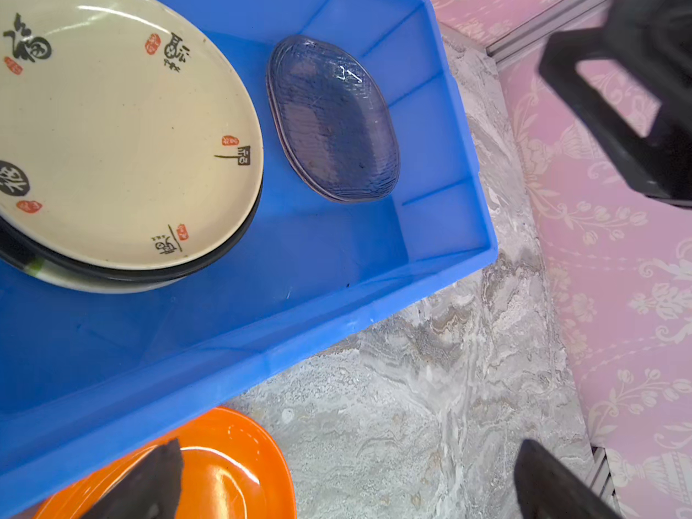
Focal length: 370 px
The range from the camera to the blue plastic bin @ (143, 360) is 220 mm.
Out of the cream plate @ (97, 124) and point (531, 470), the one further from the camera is the cream plate @ (97, 124).
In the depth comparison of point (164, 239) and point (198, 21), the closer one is point (164, 239).
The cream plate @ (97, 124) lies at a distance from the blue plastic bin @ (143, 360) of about 127 mm.
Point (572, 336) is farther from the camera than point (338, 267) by 377 mm.
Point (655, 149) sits 153 mm from the camera.
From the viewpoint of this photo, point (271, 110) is 285 mm away.
